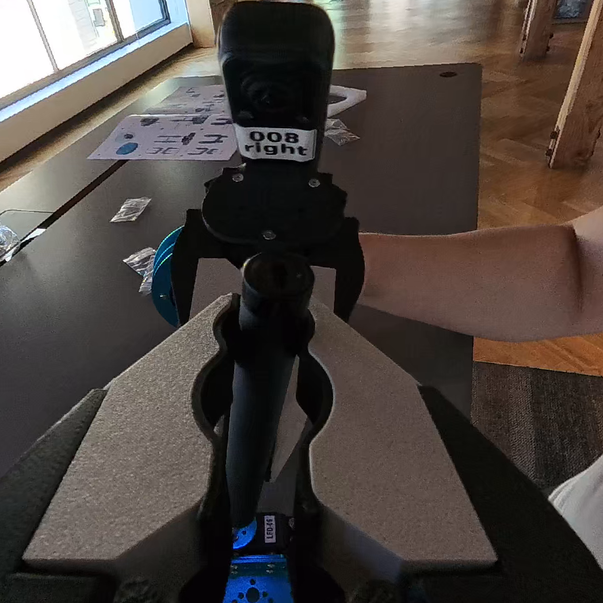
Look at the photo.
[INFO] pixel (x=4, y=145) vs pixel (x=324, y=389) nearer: pixel (x=324, y=389)
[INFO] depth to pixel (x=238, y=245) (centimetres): 23
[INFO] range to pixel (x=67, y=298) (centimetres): 52
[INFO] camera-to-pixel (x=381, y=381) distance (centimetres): 10
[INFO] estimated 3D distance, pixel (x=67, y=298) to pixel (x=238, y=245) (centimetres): 38
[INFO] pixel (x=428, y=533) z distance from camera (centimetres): 7
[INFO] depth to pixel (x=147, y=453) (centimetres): 8
